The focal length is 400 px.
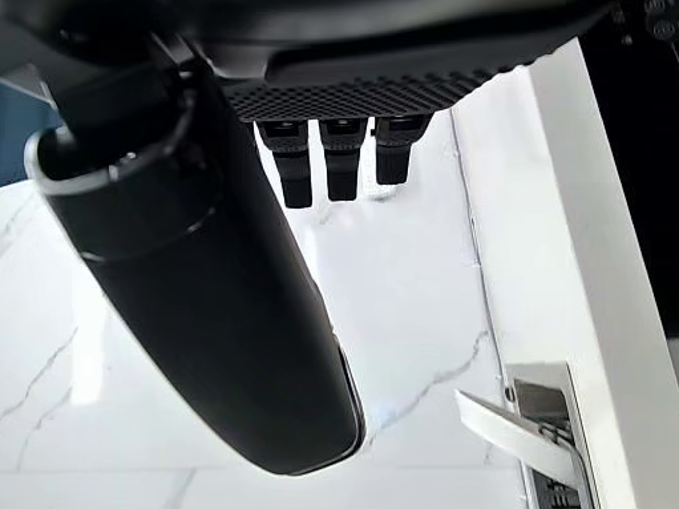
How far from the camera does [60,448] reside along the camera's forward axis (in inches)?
36.16

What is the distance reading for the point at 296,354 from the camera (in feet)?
0.236

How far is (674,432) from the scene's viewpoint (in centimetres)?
26.2

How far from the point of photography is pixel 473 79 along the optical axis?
0.067 m

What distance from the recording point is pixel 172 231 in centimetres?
5.4

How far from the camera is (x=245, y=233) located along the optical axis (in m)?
0.059

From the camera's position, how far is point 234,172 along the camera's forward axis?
0.057 m

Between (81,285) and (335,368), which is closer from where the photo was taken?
(335,368)

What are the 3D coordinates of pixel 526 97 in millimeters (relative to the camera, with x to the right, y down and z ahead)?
(164, -139, 369)

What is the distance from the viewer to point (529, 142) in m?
0.391

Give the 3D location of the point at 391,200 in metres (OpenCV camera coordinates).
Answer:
(0.116, -0.125, 0.920)

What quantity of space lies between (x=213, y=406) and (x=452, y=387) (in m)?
0.761

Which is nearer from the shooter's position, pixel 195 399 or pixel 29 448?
pixel 195 399

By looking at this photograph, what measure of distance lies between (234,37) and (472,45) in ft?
0.105

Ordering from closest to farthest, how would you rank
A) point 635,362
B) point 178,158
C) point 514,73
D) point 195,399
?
point 178,158, point 195,399, point 635,362, point 514,73

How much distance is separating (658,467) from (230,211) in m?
0.326

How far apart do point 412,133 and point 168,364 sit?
4.44 inches

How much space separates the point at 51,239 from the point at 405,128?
124.7cm

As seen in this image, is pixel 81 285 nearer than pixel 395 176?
No

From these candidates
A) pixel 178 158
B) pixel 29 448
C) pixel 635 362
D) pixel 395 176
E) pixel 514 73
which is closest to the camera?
pixel 178 158

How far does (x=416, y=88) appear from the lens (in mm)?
71

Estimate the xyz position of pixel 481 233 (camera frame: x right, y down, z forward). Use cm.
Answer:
(28.0, -4.3, 81.8)
